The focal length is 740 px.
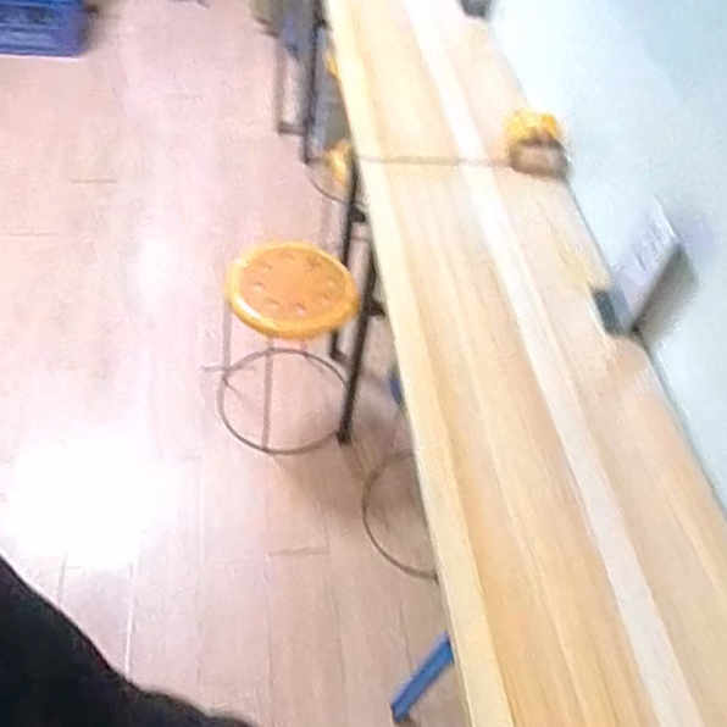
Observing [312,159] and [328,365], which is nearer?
[328,365]

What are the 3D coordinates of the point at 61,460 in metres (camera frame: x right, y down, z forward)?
(-0.763, 0.245, 1.876)

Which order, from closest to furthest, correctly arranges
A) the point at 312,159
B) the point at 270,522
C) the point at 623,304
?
the point at 623,304
the point at 270,522
the point at 312,159

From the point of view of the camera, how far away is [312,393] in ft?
6.581

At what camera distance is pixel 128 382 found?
2008 millimetres

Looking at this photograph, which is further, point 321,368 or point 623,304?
point 321,368

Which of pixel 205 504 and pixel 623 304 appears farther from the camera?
pixel 205 504

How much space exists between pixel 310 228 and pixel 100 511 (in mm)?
1114

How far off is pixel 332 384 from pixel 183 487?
18.60 inches

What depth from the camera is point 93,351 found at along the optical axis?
2043 mm

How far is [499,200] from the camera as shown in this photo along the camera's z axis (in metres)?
1.417

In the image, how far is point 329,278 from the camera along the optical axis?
167.9cm

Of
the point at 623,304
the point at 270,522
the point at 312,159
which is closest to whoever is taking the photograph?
the point at 623,304

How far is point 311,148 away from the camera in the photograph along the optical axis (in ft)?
8.773

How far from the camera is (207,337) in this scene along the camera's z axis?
6.841ft

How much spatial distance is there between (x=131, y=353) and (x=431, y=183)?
103.5 cm

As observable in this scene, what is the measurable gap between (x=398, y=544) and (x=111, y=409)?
839 mm

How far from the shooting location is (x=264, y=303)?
1675 mm

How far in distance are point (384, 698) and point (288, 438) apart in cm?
68.0

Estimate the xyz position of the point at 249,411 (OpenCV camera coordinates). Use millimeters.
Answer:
(-306, 129, 1991)

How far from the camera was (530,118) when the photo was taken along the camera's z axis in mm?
1462

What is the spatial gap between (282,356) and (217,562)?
610mm

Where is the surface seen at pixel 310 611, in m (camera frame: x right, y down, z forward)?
(-0.118, 0.553, 1.654)
